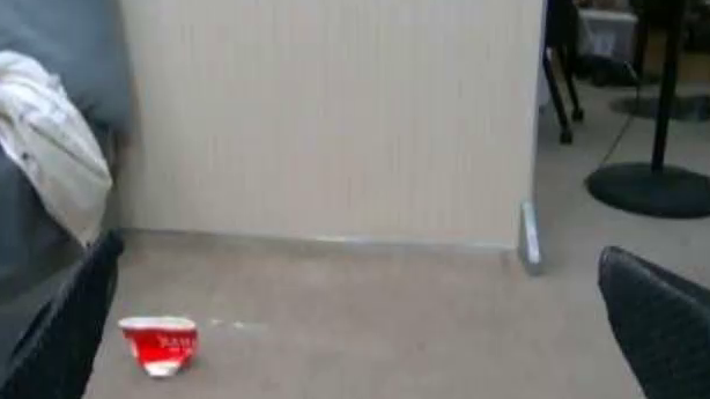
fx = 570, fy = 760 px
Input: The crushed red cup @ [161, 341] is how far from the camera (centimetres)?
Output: 109.9 cm
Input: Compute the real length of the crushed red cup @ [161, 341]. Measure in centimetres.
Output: 13.3 cm
